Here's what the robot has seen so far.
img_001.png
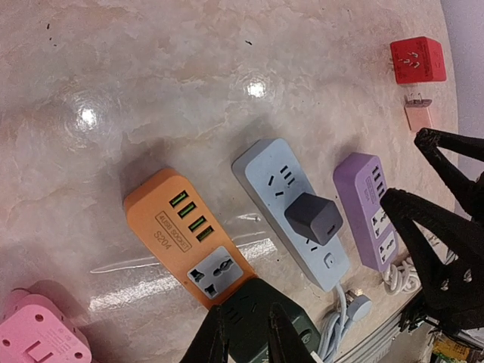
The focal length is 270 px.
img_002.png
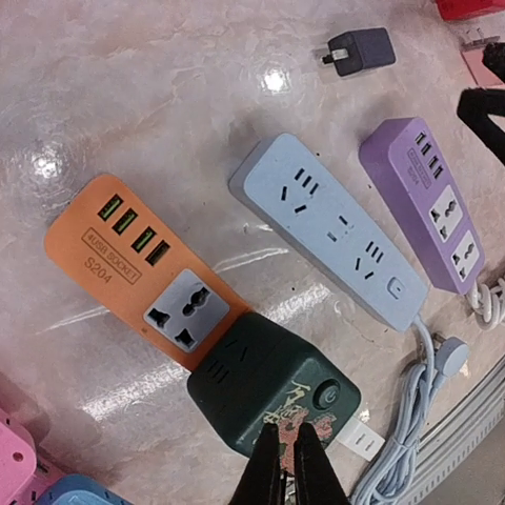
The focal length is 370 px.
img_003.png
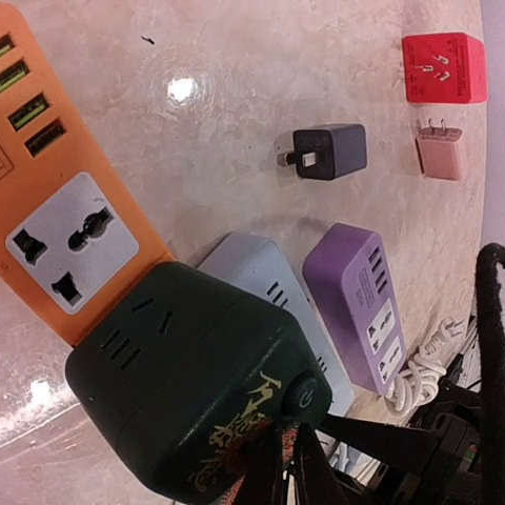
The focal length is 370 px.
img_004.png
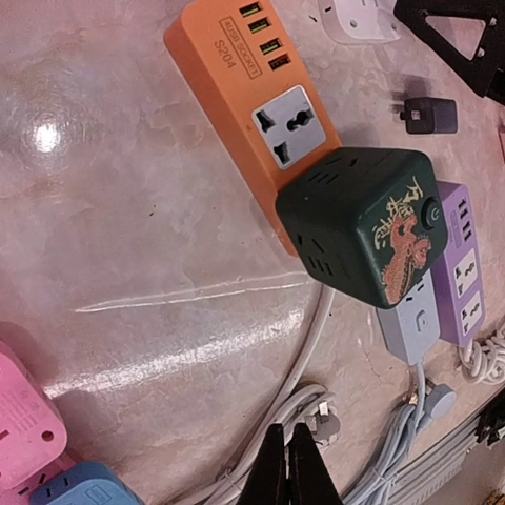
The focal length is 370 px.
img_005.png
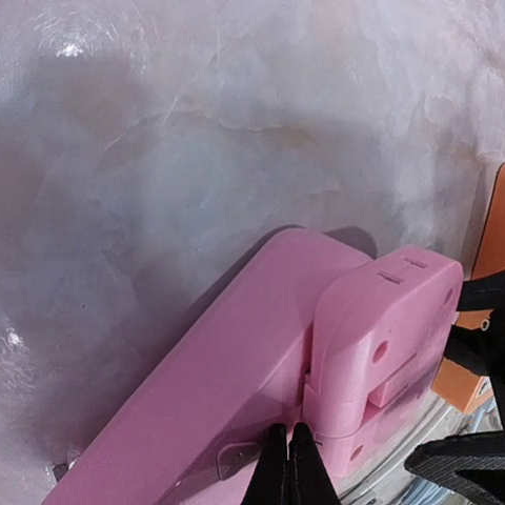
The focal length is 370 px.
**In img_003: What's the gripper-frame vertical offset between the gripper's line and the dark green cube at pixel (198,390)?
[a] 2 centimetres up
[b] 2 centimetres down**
[a]

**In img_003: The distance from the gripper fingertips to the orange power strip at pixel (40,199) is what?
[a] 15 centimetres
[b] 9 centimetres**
[b]

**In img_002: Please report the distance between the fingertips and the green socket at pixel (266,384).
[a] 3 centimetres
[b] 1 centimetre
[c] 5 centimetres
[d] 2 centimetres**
[c]

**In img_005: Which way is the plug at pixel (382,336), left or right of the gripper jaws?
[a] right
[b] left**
[a]

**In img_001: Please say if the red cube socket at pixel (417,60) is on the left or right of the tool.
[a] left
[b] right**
[b]

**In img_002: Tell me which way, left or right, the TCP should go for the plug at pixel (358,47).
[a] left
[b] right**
[b]

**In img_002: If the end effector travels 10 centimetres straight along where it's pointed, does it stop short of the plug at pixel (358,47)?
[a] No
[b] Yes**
[b]

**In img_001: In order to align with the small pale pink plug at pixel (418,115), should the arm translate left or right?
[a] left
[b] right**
[b]

